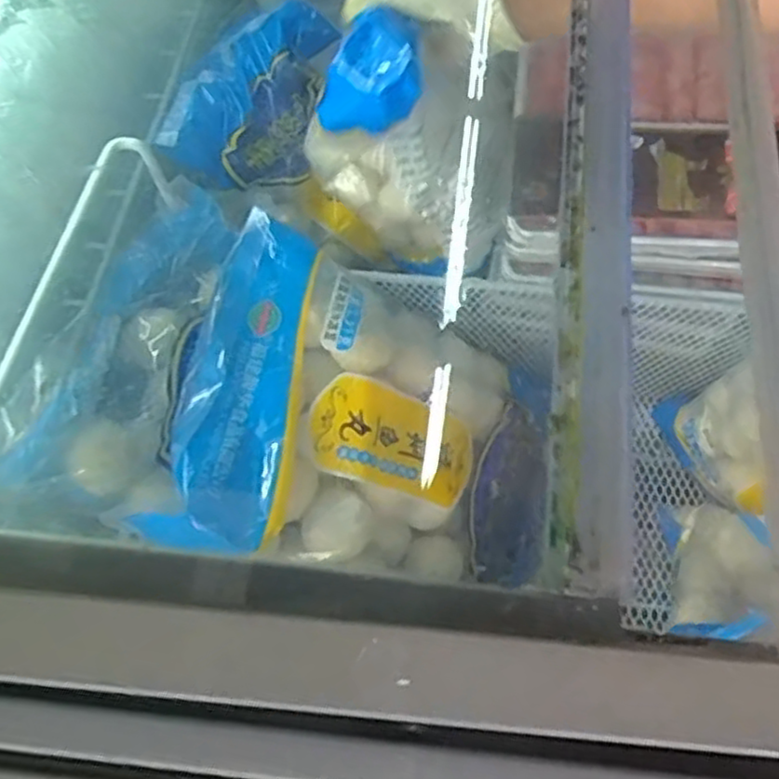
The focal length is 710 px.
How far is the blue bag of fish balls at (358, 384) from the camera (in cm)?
51.7
